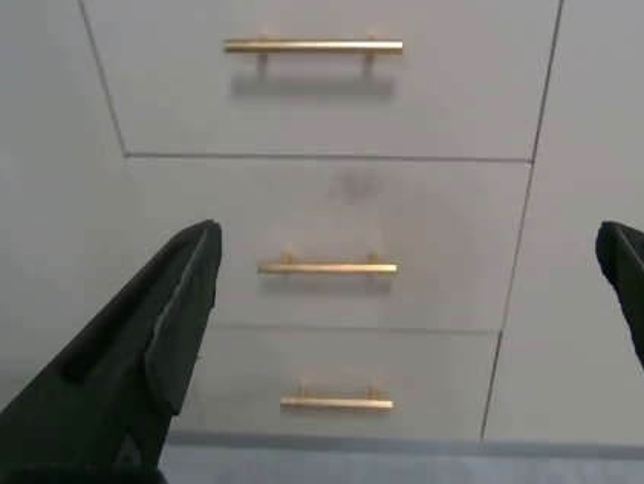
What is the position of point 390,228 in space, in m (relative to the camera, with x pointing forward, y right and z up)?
(0.551, 0.078, 0.015)

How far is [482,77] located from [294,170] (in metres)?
0.21

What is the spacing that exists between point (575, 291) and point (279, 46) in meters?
0.44

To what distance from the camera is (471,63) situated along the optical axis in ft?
1.42

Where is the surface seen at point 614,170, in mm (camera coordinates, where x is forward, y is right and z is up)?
(482, 302, 74)

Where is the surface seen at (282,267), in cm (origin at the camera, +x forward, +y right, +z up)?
(57.7, -4.4, -2.9)

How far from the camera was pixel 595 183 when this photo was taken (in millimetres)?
492

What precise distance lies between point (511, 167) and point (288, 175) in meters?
0.23

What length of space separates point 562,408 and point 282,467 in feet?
1.54

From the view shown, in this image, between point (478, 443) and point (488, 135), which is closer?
point (488, 135)

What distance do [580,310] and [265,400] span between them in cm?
47.4

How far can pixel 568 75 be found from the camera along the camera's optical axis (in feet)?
1.41

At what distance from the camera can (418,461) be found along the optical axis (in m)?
0.81

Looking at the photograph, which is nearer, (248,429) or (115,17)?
(115,17)

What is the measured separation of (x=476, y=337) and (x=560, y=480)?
351 mm

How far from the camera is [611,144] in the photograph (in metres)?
0.47

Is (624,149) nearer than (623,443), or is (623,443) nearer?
(624,149)

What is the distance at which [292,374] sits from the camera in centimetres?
72.1

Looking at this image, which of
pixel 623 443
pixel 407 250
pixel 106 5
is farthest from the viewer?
pixel 623 443

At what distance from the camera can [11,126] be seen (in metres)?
0.53

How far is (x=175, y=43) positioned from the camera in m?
0.46

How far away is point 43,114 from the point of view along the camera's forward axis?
51.4cm

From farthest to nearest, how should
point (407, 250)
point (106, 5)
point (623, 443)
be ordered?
1. point (623, 443)
2. point (407, 250)
3. point (106, 5)
